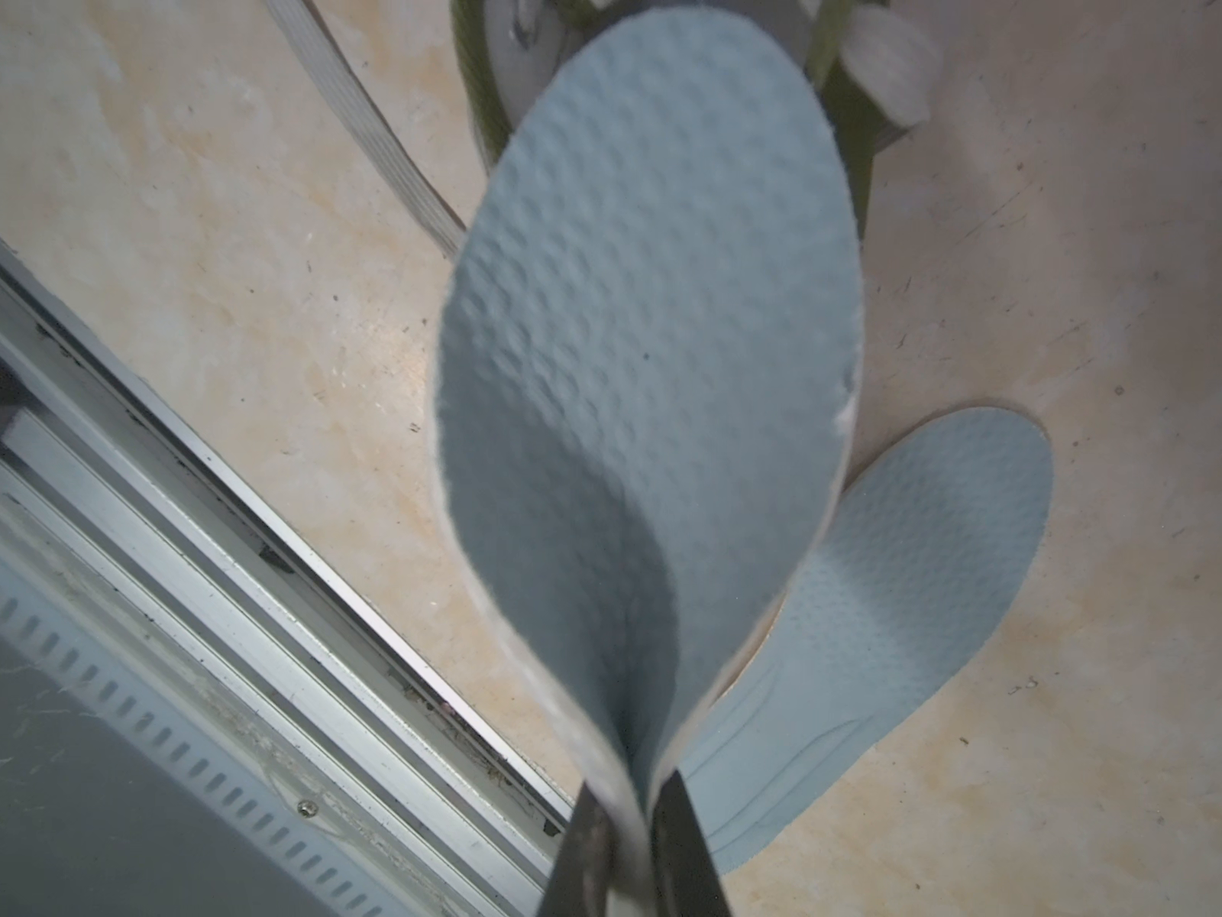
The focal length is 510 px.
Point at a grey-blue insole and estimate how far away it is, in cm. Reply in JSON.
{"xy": [905, 590], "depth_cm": 20.7}
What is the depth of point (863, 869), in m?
0.258
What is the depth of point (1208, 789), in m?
0.226
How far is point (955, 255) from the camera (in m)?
0.174
